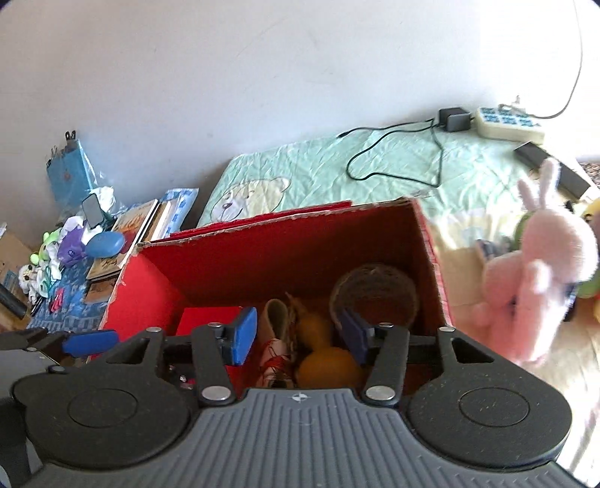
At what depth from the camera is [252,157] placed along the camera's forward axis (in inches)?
24.71

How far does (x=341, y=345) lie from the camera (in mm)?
255

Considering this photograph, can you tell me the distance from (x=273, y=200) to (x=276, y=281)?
0.706ft

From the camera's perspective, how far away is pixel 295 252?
0.27 metres

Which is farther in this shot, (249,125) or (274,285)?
(249,125)

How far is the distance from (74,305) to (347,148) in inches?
26.99

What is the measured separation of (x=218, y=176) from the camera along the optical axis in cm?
69.8

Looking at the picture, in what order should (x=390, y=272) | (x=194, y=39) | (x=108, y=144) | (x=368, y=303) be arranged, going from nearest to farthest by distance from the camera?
1. (x=390, y=272)
2. (x=368, y=303)
3. (x=194, y=39)
4. (x=108, y=144)

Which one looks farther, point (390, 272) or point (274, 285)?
point (274, 285)

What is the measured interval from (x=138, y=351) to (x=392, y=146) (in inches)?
21.13

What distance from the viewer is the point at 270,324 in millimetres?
274

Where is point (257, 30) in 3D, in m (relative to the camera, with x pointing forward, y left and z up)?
(0.432, 0.086, 0.420)

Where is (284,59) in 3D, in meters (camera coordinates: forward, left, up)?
(0.478, 0.034, 0.370)

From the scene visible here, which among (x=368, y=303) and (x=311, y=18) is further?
(x=311, y=18)

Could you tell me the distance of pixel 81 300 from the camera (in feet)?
1.55

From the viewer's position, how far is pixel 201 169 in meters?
0.69

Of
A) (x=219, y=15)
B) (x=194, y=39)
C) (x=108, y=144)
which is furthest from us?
(x=108, y=144)

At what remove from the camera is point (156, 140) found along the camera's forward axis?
62.4 centimetres

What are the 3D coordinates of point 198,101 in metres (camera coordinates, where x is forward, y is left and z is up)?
(0.550, 0.234, 0.323)

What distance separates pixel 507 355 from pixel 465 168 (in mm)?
332

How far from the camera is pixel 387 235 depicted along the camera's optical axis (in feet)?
0.79

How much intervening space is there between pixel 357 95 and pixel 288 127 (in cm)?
17.0

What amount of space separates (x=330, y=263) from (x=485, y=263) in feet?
0.60
